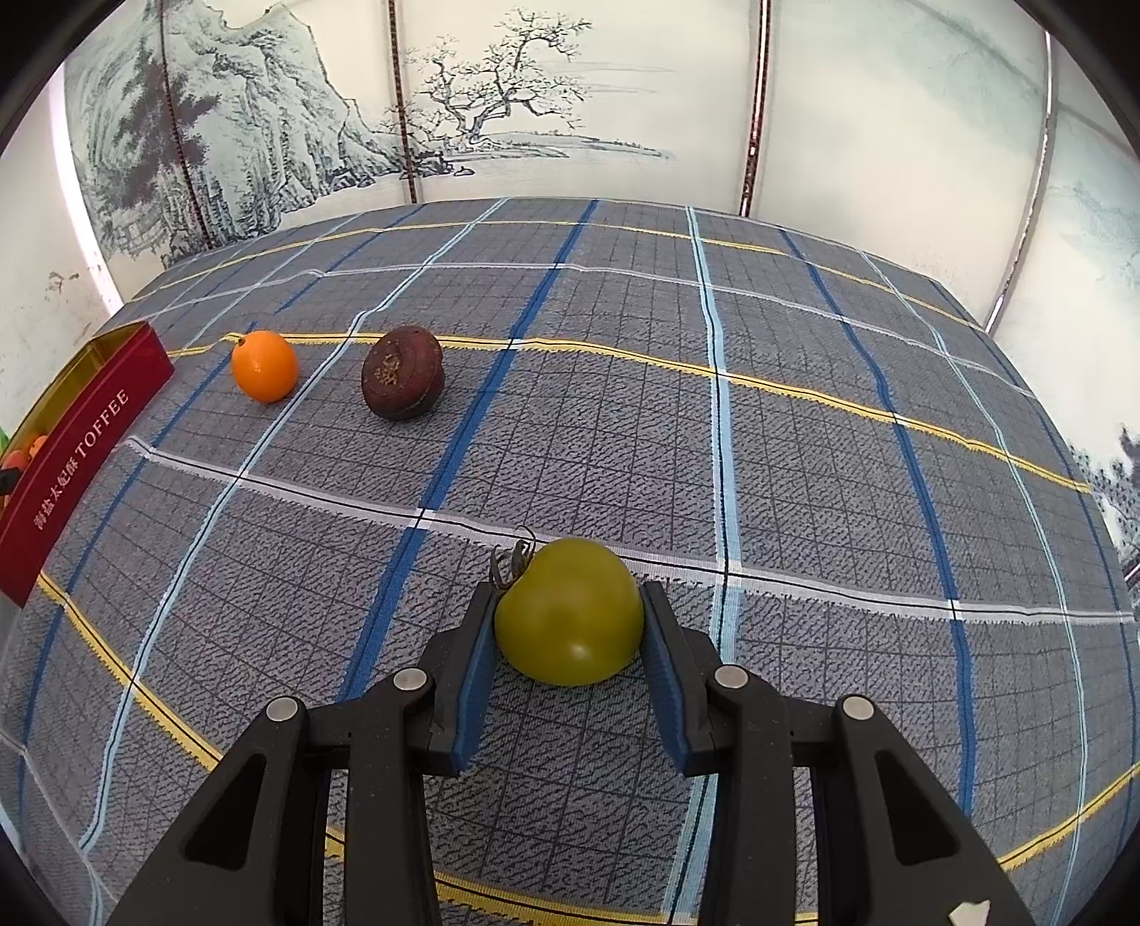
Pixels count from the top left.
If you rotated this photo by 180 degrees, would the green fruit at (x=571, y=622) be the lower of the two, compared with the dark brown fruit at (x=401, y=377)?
no
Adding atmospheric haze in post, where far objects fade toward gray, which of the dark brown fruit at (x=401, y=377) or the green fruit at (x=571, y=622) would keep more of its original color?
the green fruit
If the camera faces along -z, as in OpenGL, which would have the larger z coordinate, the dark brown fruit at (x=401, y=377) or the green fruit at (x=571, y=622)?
the green fruit
